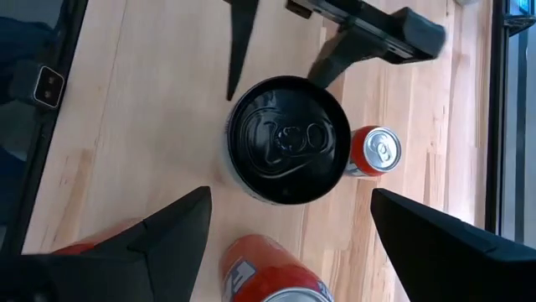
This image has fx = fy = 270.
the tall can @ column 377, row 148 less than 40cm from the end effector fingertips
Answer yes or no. yes
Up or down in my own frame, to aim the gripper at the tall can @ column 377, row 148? down
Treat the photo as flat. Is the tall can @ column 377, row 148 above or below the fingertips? above
